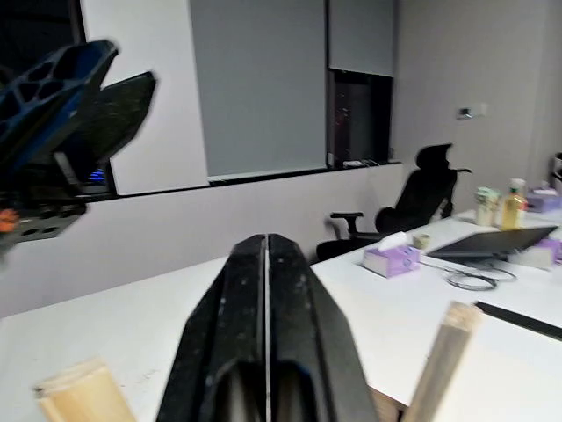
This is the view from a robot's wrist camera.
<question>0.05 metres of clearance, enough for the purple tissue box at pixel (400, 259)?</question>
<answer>No</answer>
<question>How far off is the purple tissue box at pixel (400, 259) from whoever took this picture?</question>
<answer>Along the camera's viewing axis, the purple tissue box at pixel (400, 259) is 70.3 centimetres out.</answer>
